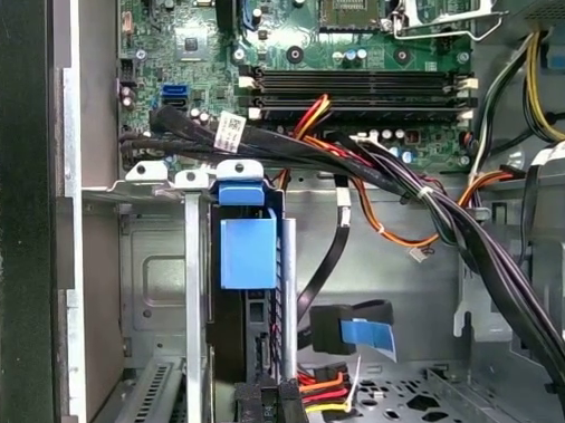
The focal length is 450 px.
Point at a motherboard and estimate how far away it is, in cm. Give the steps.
Pixel: (249, 36)
Opposite edges: (120, 63), (470, 63)
Size in pixels = 470 − 120 = 350 px
Actual size ≈ 24.2 cm
Depth = focal length × actual size ÷ size in pixels = 450 × 24.2 ÷ 350 = 31.1 cm
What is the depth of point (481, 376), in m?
0.30
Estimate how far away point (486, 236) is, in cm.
23.5
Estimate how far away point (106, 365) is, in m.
0.26
